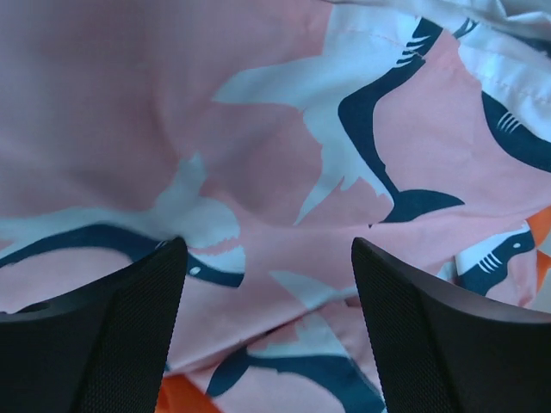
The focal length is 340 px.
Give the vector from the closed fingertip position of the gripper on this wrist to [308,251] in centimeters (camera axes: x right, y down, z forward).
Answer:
(2.0, 0.3, 1.9)

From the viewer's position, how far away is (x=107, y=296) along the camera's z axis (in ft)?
0.283

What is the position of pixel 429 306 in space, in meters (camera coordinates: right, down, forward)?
(0.038, 0.024, 0.079)

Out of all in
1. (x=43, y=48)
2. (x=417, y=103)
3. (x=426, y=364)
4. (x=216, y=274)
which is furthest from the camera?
(x=216, y=274)

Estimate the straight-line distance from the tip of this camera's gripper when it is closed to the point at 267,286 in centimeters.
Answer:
2.6

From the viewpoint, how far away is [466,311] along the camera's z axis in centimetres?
7.3

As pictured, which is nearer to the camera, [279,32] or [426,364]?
[426,364]

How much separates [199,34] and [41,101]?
0.059 m

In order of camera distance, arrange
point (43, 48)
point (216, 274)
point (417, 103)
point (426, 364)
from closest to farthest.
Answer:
point (426, 364), point (43, 48), point (417, 103), point (216, 274)

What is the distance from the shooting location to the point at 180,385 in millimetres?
161

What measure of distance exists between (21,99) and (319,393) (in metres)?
0.169

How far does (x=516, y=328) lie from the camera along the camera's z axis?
1.95 inches

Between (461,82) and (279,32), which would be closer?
(279,32)

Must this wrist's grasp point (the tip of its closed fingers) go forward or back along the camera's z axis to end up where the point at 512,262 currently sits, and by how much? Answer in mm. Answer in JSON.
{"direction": "forward", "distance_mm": 44}

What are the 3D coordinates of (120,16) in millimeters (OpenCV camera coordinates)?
(-50, -63, 110)

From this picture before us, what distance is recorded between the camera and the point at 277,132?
130 mm

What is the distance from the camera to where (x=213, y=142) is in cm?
12.9

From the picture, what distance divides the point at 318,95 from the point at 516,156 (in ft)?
0.342

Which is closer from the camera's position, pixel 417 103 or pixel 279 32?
pixel 279 32

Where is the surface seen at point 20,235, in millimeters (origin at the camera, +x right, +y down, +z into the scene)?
(-96, 12, 125)

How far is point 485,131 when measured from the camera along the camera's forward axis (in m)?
0.153

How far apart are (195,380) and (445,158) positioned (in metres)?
0.158

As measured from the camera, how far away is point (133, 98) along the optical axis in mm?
120

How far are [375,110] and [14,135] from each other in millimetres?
134

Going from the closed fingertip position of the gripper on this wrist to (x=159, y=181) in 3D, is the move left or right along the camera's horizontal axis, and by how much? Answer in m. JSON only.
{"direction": "left", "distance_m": 0.043}

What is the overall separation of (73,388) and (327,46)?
0.125 metres

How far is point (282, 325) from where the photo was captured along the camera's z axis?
165mm
